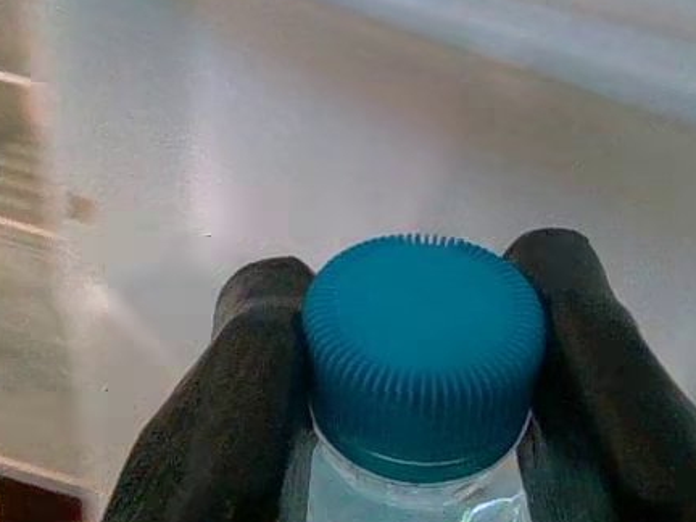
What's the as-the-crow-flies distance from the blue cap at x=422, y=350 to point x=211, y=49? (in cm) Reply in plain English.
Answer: Between the blue cap at x=422, y=350 and point x=211, y=49, the distance is 28 cm.
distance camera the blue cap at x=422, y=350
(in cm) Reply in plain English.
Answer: Along the camera's viewing axis, the blue cap at x=422, y=350 is 7 cm out.
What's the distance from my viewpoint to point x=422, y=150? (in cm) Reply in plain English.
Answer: In this image, the depth of point x=422, y=150 is roughly 24 cm.
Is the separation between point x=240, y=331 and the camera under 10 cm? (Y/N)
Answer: Y
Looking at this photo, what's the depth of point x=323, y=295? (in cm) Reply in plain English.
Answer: From the viewpoint of this photo, point x=323, y=295 is 8 cm away.
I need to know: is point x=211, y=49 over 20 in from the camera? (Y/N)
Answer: N
